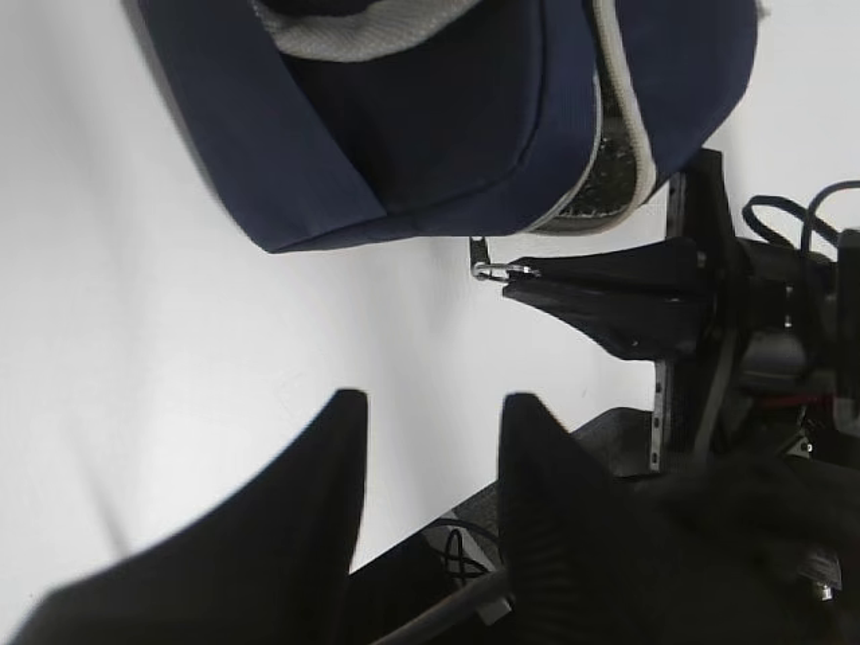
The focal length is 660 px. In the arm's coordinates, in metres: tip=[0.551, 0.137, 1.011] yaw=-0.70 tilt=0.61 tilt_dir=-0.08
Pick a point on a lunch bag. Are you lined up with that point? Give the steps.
Lunch bag: at (444, 121)
Where the gripper would land if lowered vertically: (197, 347)
Offset right in the picture ≈ 0.038 m
Offset up in the picture ≈ 0.082 m
Picture right, in the arm's axes = (cos(yaw), sin(yaw)) = (cos(-0.70), sin(-0.70)) = (0.765, -0.644)
Picture up, in the arm's axes = (-sin(yaw), cos(yaw)) = (0.644, 0.765)
Move = offset right · picture right + offset up · picture up = 0.038 · (0.765, -0.644) + 0.082 · (0.644, 0.765) = (0.082, 0.038) m
Goal = tip + move = (0.551, 0.137) + (0.082, 0.038) = (0.633, 0.175) m
Distance to move = √(0.082² + 0.038²) = 0.090 m
Lined up (within 0.02 m)? 0.090 ≥ 0.02, so no
